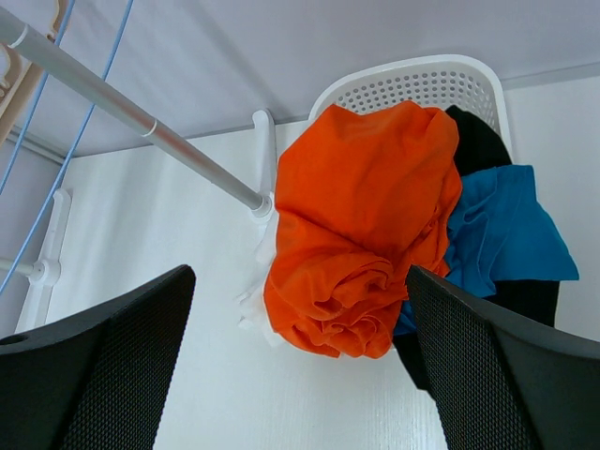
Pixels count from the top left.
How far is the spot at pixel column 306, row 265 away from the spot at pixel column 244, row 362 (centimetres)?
Best guess: 25.1 centimetres.
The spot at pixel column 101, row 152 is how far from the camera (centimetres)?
81.7 centimetres from the camera.
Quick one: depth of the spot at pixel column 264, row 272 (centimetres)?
45.8 centimetres.
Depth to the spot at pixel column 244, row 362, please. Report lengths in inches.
Its depth is about 20.5 inches.
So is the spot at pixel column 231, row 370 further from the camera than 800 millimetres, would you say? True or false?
False
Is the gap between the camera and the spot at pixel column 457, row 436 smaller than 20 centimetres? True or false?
True
